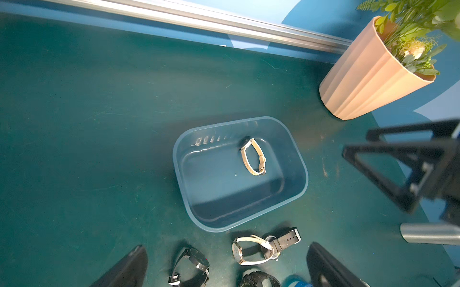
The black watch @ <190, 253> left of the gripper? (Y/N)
Y

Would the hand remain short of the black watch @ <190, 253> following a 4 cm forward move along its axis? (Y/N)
Y

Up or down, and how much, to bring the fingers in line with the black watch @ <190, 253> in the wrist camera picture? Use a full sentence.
In the gripper frame, the vertical correction needed to align with the black watch @ <190, 253> is 15.1 cm down.

